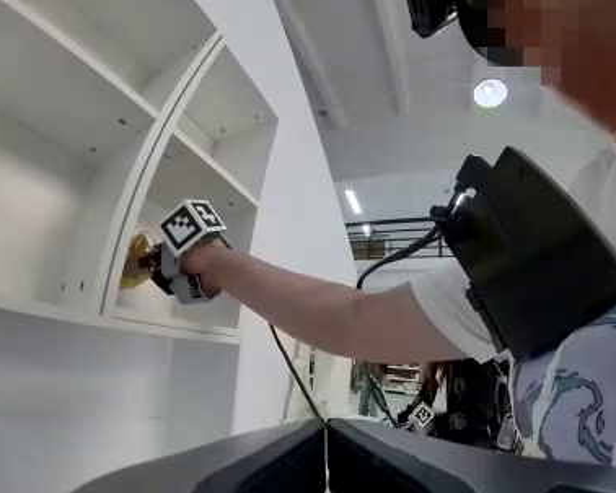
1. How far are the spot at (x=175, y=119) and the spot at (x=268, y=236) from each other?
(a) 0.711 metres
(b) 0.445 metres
(a)
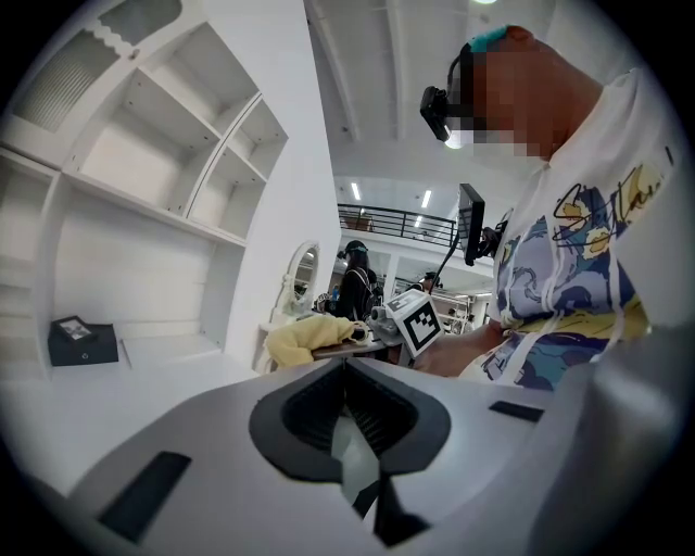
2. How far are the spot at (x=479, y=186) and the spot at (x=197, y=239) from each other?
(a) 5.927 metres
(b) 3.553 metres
(a)
